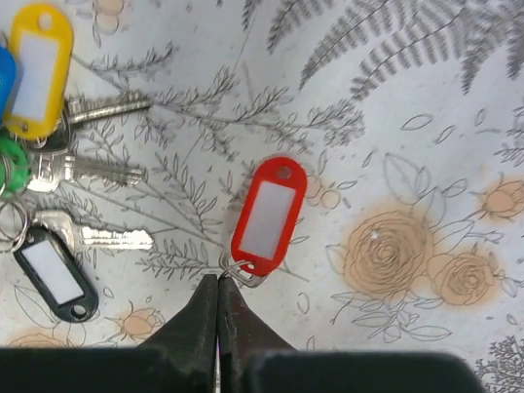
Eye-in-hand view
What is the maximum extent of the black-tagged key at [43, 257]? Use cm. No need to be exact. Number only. 5
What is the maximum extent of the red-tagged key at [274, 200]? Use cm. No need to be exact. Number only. 5
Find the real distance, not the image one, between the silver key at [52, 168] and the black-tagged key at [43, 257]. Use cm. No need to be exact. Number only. 4
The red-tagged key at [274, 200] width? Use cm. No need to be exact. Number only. 2
